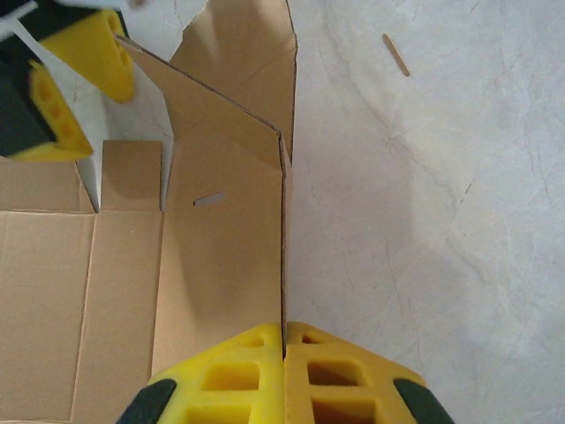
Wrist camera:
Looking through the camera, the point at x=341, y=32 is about 28 cm away.
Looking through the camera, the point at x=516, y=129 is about 26 cm away.
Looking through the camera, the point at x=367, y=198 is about 25 cm away.
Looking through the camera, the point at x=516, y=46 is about 27 cm away.
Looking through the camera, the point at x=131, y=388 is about 23 cm away.
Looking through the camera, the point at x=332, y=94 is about 27 cm away.
